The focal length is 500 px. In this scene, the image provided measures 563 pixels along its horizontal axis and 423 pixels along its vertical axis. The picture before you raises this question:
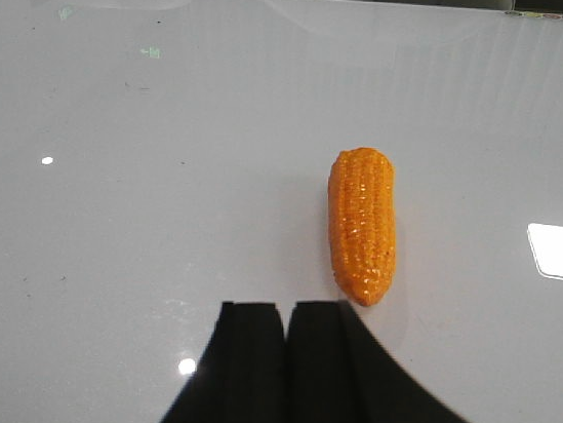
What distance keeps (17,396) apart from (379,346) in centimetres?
23.1

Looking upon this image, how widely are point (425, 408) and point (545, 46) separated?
28.89 inches

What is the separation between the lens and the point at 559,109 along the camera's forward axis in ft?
1.744

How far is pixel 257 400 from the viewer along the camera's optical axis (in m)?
0.081

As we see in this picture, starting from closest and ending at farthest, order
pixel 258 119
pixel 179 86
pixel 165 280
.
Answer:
1. pixel 165 280
2. pixel 258 119
3. pixel 179 86

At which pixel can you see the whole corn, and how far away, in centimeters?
(363, 225), 31.1 centimeters

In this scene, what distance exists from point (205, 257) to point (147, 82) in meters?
0.291

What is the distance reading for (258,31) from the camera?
0.699 metres

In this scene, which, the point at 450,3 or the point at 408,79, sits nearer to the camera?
the point at 408,79

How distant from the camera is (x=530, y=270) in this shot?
339 mm

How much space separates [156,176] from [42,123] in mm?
147

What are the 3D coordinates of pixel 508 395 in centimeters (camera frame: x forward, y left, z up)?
(26.6, -11.7, -9.5)

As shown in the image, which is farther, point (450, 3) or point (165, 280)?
point (450, 3)

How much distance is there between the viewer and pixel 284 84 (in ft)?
1.844

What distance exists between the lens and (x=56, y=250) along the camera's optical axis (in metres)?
0.340

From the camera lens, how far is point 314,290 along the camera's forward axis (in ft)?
1.047

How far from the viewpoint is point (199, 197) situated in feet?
1.285

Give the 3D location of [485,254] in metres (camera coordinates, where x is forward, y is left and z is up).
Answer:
(0.351, -0.140, -0.029)
